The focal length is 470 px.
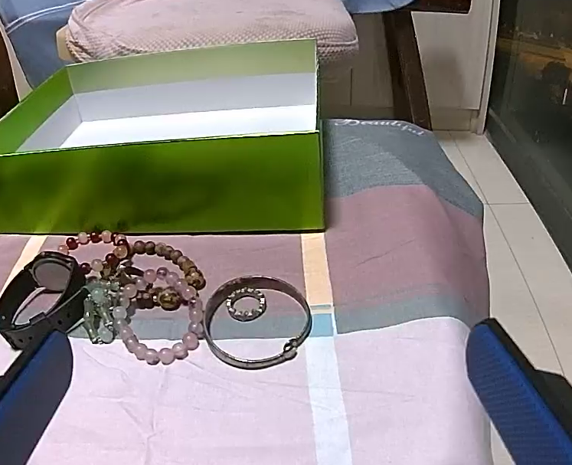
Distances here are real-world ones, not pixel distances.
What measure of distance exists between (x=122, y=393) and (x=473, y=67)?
1.26 m

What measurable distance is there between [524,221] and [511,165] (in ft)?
0.74

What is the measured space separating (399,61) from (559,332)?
2.170 ft

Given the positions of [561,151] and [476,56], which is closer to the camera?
[561,151]

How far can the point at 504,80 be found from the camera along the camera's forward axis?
1.17 meters

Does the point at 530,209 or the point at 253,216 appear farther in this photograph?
the point at 530,209

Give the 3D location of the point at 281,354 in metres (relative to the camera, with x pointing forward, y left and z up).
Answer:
(0.240, 0.002, -0.063)

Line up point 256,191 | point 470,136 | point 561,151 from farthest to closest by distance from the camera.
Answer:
1. point 470,136
2. point 561,151
3. point 256,191

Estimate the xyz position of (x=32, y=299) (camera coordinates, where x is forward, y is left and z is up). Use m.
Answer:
(0.278, 0.167, -0.047)

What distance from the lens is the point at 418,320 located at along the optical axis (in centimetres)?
24.6

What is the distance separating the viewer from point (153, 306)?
27.0 centimetres

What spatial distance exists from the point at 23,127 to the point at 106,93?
113 mm

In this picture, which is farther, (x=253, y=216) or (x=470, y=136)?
(x=470, y=136)

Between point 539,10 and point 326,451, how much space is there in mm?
1147

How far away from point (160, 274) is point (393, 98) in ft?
3.64

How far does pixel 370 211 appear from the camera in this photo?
1.062 feet

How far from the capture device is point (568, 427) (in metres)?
0.07

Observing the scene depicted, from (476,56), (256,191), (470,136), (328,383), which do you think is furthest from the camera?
(470,136)

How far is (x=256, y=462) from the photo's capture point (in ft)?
0.63

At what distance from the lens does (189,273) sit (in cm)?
28.0

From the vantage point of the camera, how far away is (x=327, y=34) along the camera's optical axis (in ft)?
1.58

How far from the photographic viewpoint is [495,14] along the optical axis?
1.08 metres

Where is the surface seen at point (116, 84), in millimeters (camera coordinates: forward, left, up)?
(460, 180, 155)
